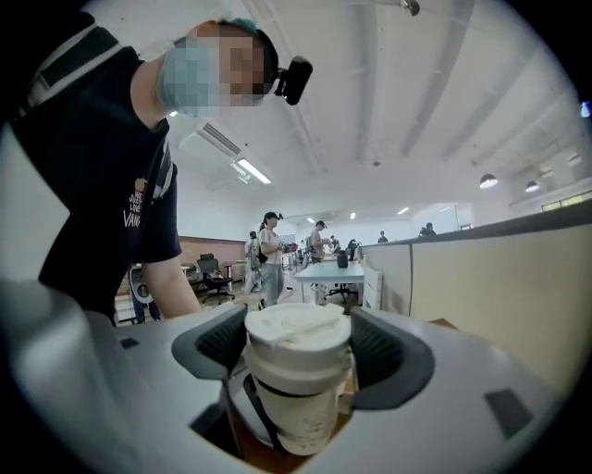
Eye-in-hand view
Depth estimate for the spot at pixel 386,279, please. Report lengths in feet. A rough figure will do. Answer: about 3 feet
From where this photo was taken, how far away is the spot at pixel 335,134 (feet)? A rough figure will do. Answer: about 9 feet
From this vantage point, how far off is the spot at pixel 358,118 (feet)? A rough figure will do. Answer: about 7 feet
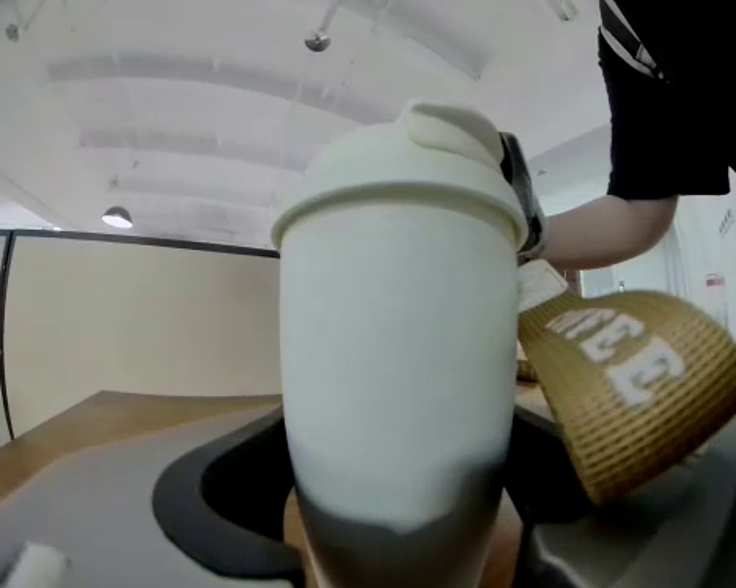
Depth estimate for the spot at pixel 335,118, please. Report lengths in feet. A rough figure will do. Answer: about 10 feet
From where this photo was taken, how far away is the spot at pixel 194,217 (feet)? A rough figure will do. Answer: about 15 feet
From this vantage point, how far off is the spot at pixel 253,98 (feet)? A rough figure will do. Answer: about 8 feet
